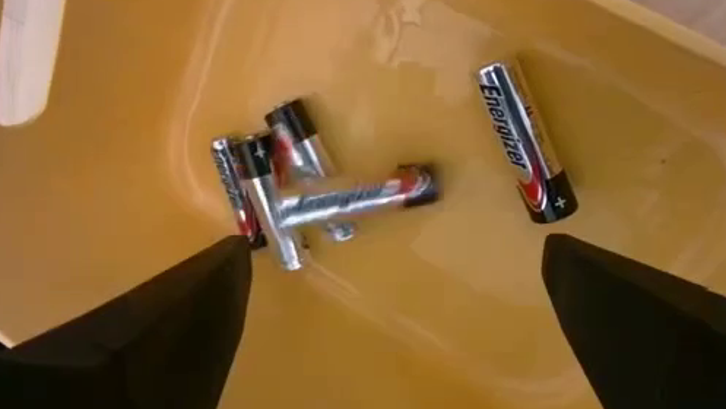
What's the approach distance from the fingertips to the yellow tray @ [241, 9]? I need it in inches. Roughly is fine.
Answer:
About 3 in along the axis.
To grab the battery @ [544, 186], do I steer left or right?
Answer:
I'd say right.
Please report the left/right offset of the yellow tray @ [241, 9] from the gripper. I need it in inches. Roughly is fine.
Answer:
It comes to 2 in to the left.
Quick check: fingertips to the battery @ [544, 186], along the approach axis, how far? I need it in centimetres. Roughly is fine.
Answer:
3 cm more.
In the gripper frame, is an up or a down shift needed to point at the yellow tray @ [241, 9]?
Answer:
You'd move up.
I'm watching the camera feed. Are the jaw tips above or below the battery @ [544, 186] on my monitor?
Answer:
In the shot, the jaw tips are below the battery @ [544, 186].
